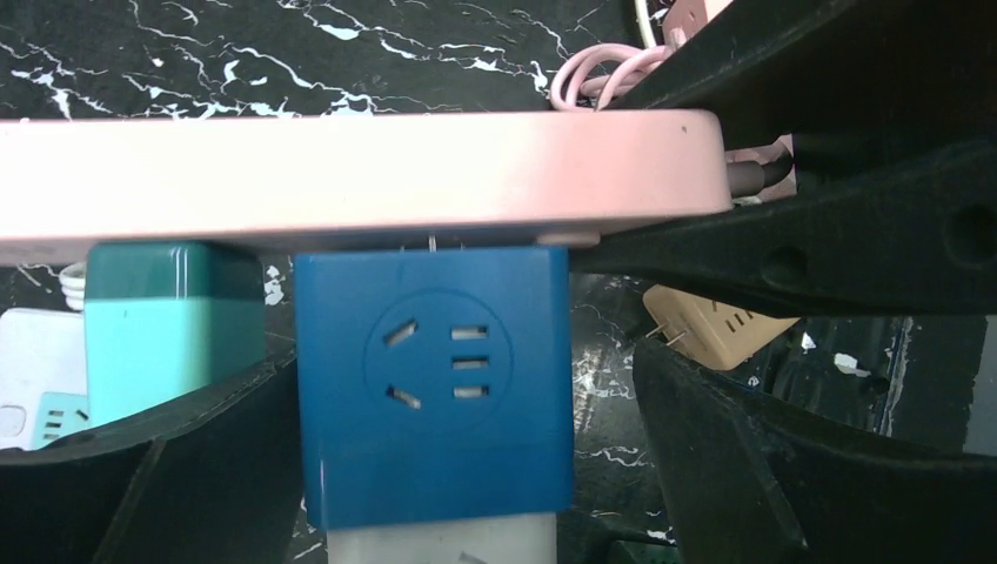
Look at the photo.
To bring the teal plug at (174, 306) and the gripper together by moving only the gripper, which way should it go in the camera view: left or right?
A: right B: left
B: left
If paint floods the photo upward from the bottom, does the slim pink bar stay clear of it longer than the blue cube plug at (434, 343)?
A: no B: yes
B: yes
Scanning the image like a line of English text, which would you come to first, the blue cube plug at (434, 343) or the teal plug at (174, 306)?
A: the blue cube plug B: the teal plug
B: the teal plug
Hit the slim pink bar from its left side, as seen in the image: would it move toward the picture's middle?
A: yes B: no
A: yes
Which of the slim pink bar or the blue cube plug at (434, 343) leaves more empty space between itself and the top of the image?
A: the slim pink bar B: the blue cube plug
B: the blue cube plug
